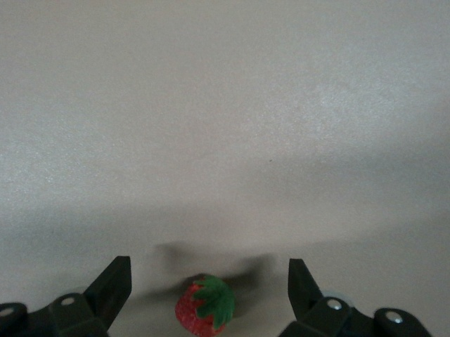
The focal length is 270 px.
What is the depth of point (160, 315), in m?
0.169
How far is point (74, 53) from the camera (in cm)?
16.6
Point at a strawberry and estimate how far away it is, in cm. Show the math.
Position in the image: (205, 308)
Edge pixels: (186, 291), (228, 322)
Size in the image = √((228 - 186)² + (322 - 291)²) = 52 px
True size ≈ 2.8 cm
Depth = focal length · true size / size in the image = 270 · 2.8 / 52 = 14.5 cm
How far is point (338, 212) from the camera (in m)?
0.174
